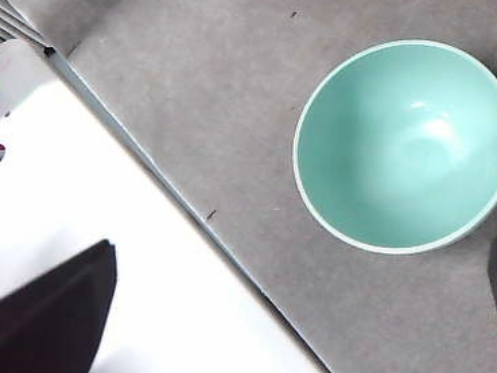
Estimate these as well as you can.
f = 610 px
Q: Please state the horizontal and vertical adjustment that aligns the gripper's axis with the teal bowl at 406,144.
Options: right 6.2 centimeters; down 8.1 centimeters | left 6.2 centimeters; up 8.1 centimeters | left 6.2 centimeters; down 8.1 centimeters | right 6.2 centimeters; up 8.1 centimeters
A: right 6.2 centimeters; down 8.1 centimeters
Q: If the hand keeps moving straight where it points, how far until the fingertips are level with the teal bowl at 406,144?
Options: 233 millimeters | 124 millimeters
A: 233 millimeters
